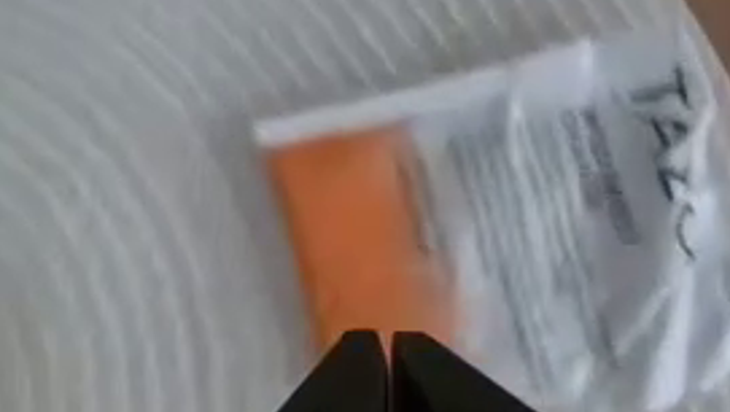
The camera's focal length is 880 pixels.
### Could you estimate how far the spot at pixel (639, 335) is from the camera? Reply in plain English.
The spot at pixel (639, 335) sits 0.155 m from the camera.

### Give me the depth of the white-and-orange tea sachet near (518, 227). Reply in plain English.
The distance between the lens and the white-and-orange tea sachet near (518, 227) is 0.157 m.

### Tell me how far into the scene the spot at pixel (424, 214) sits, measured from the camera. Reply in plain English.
The range from the camera to the spot at pixel (424, 214) is 0.152 m.

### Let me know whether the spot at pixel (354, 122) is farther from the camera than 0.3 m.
no

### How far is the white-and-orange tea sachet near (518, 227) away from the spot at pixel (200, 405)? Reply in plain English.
The real-world distance between the white-and-orange tea sachet near (518, 227) and the spot at pixel (200, 405) is approximately 0.064 m.

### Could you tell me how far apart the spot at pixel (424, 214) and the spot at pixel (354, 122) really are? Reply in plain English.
As the crow flies, the spot at pixel (424, 214) to the spot at pixel (354, 122) is 0.021 m.

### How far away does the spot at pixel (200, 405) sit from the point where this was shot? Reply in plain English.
The range from the camera to the spot at pixel (200, 405) is 0.147 m.

